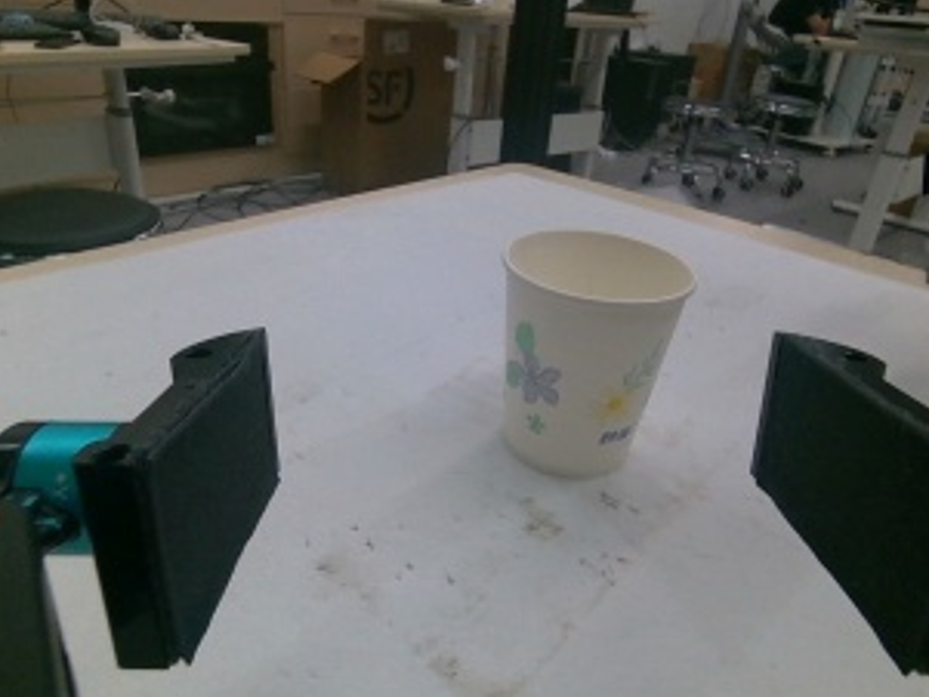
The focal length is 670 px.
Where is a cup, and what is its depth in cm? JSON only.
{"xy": [600, 279], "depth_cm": 27.6}
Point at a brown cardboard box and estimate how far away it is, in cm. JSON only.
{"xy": [387, 90], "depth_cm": 256.0}
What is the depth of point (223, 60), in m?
1.527
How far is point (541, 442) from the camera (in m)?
0.261
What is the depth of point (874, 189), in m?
2.391
